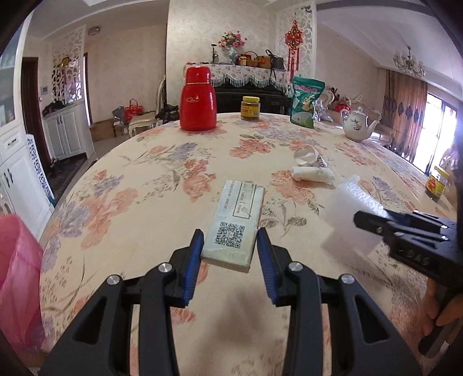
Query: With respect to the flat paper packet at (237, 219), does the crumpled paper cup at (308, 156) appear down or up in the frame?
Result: Up
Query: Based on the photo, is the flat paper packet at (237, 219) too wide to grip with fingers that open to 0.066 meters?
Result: No
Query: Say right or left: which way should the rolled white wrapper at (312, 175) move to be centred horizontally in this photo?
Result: Left
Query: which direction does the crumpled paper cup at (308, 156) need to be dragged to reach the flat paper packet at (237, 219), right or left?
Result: Left
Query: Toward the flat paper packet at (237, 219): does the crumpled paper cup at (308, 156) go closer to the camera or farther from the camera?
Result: Closer
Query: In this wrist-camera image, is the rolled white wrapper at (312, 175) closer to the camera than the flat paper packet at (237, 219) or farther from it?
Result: Farther
